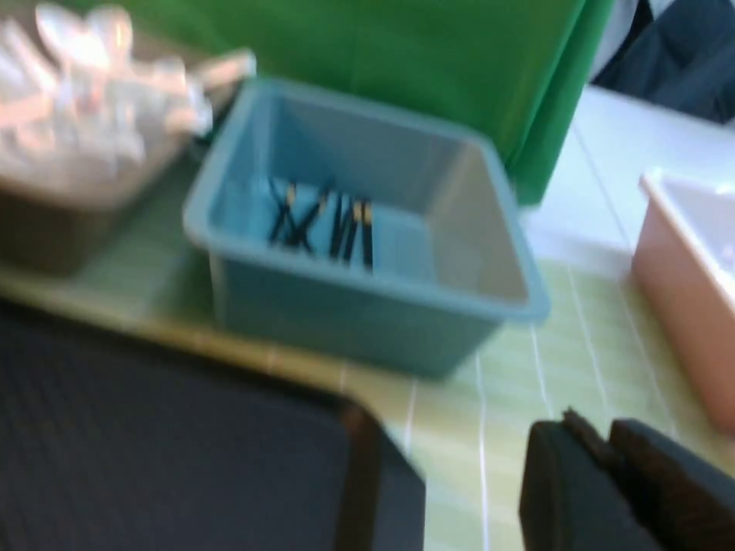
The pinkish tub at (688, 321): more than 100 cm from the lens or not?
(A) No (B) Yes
A
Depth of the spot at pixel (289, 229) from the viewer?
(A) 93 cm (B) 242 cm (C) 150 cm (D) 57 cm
D
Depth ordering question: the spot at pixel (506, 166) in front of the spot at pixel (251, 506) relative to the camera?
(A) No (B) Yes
A
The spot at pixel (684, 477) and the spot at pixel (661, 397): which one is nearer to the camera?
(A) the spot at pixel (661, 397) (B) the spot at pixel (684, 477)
B
